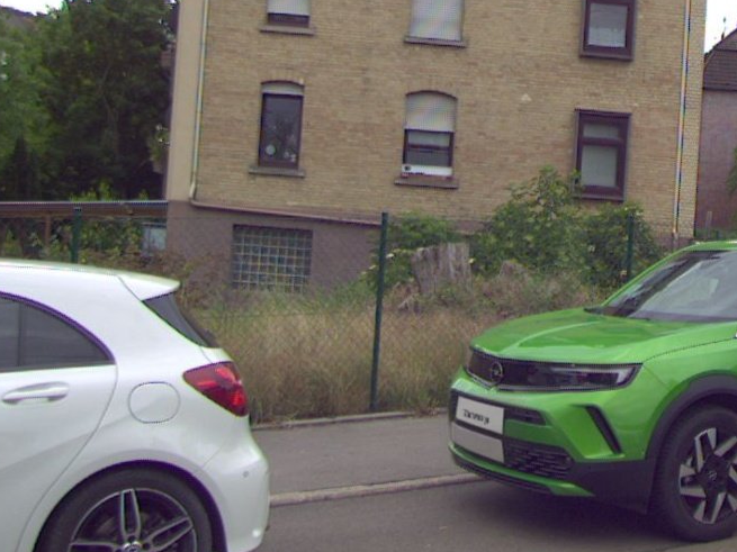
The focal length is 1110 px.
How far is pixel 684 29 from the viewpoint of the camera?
25085mm

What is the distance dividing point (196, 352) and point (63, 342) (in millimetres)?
543

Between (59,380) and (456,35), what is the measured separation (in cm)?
2190

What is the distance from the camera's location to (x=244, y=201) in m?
25.6

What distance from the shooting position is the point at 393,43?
83.3ft

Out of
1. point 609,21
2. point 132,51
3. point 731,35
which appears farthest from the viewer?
point 731,35

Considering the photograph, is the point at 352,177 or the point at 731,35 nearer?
the point at 352,177

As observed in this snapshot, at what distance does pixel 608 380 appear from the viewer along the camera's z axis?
17.7 ft

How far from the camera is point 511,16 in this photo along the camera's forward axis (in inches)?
996

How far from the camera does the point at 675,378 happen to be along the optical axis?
547 centimetres

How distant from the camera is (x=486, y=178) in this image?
2542 cm

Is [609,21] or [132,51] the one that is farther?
[132,51]

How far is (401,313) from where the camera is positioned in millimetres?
11187

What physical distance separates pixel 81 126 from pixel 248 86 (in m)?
34.3

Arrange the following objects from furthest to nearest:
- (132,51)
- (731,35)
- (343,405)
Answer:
1. (731,35)
2. (132,51)
3. (343,405)

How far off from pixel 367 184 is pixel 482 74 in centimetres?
361

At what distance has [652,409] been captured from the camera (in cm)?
539

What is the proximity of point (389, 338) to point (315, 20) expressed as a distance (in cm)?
1689

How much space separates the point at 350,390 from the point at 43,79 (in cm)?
5024

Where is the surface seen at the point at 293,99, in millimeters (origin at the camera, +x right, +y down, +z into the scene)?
(-1677, -3913, 25667)

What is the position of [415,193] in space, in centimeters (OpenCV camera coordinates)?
(112, -182, 2550)

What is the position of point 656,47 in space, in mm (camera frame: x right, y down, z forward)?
(6766, -5132, 25174)

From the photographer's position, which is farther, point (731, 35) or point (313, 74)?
point (731, 35)
